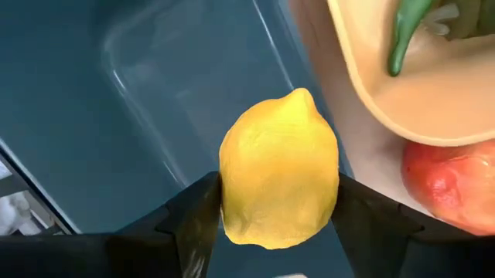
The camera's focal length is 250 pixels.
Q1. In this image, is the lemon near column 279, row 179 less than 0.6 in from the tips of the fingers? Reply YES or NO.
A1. NO

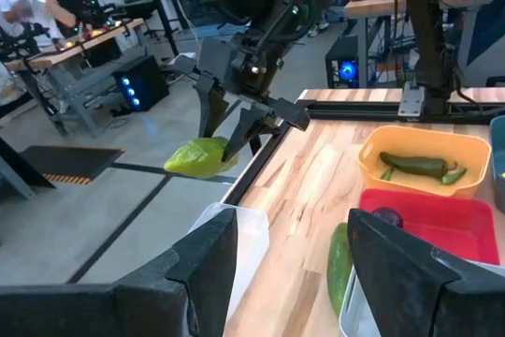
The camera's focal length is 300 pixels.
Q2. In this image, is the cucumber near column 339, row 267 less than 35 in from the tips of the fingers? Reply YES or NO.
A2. YES

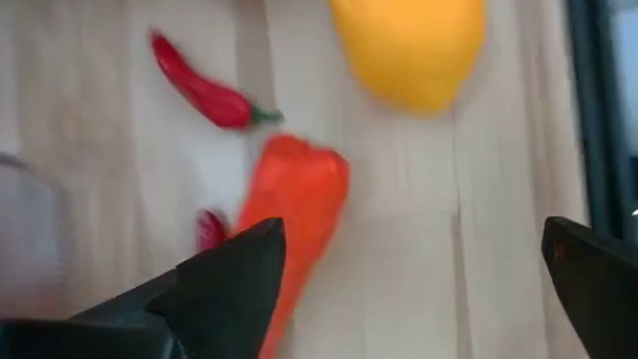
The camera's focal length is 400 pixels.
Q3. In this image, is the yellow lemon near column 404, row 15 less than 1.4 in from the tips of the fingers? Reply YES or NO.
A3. NO

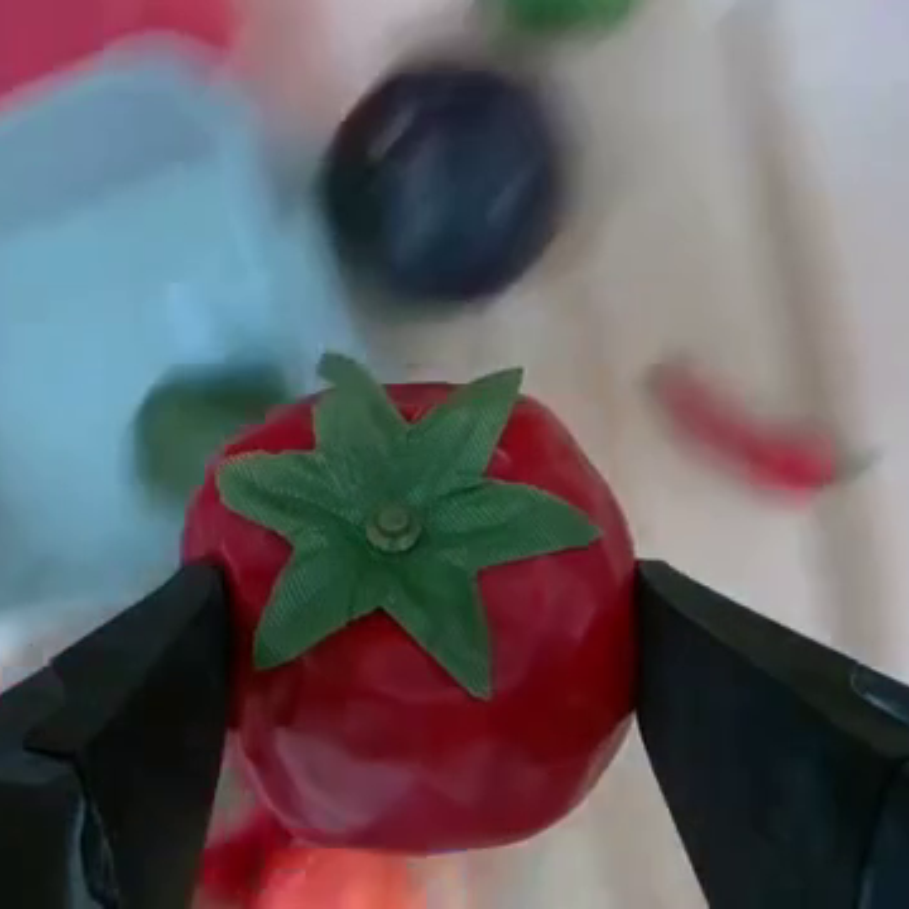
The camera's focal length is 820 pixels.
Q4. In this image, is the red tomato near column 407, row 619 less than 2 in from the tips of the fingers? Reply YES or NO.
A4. YES

